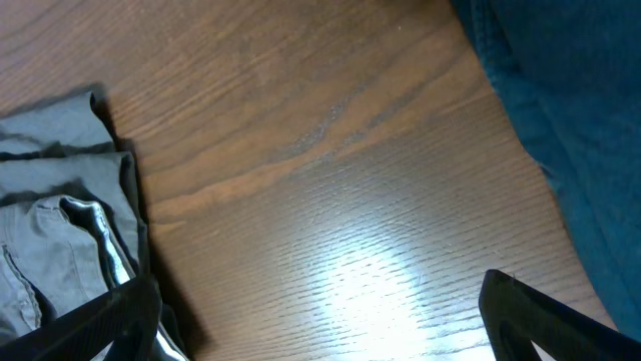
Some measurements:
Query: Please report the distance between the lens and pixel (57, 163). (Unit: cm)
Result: Pixel (57, 163) sits about 28 cm away.
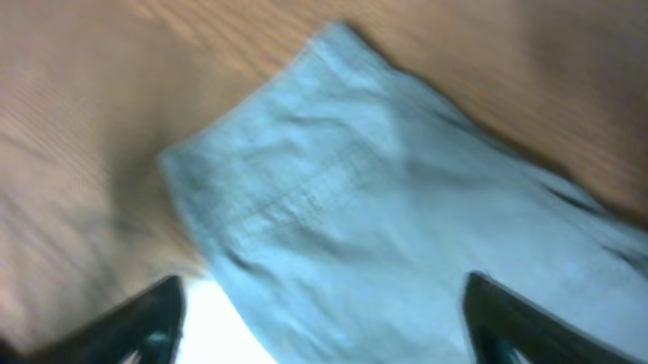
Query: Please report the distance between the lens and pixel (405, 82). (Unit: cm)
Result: Pixel (405, 82) sits about 29 cm away.
